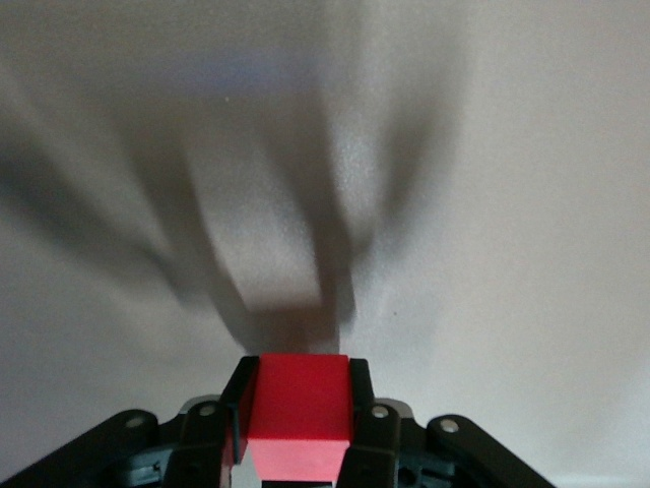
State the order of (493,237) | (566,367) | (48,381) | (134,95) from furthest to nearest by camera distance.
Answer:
(566,367), (48,381), (493,237), (134,95)

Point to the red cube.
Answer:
(298,417)

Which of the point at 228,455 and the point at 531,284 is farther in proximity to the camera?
the point at 531,284

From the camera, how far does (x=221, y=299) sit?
0.152 metres

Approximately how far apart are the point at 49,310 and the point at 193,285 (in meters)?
0.057

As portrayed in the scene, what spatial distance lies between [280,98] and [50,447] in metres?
0.234

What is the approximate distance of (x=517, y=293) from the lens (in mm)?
164

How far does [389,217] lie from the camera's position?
133mm

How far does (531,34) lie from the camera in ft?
0.329

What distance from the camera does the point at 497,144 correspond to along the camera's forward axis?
0.118 meters

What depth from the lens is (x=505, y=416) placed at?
0.763ft

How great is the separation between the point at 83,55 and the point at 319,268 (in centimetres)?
9.4

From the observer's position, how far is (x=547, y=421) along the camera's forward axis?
240 millimetres

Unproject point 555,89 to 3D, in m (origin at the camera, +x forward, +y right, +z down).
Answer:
(0.109, 0.063, -0.044)

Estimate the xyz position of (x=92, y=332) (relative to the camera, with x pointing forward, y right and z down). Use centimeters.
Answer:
(15.8, -9.5, 3.4)

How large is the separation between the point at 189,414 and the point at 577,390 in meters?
0.212

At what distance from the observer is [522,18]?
0.098m

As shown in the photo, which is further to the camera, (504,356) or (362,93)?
(504,356)
